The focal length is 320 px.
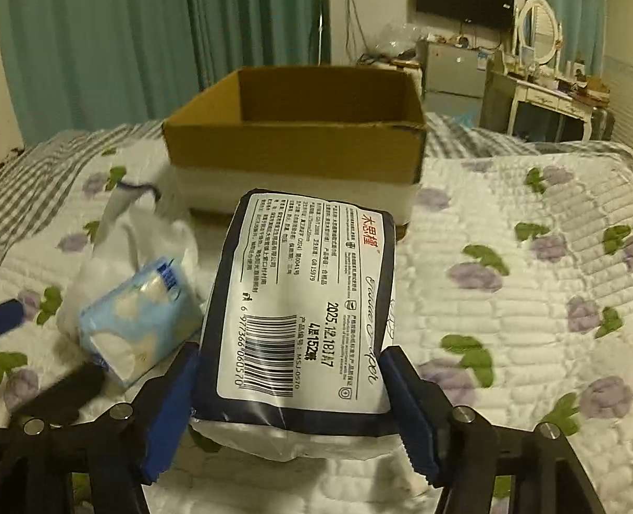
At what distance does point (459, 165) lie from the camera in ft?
1.176

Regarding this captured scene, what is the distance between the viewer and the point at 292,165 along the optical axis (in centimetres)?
22.1

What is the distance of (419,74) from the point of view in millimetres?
1404

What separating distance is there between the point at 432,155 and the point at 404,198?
0.191 metres

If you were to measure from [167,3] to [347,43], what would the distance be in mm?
1082

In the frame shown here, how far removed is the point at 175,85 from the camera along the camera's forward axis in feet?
4.832

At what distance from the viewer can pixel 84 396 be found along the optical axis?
0.458 feet

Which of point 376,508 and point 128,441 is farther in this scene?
point 376,508

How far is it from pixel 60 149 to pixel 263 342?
58.5 cm

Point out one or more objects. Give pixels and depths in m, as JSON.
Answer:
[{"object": "open cardboard box", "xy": [294, 145], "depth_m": 0.209}, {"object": "blue pack", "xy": [143, 316], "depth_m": 0.131}]

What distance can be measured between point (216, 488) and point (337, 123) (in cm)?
36.2

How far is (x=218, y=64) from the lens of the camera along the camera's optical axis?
1729mm

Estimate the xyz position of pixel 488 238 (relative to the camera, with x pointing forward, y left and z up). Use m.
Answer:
(0.271, -0.162, 0.018)

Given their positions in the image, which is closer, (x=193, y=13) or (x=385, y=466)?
(x=385, y=466)

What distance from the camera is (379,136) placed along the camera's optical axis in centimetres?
19.9

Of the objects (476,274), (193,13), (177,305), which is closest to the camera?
(177,305)

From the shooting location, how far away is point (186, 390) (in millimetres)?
75

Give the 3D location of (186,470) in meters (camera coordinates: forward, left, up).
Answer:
(0.124, 0.062, -0.106)
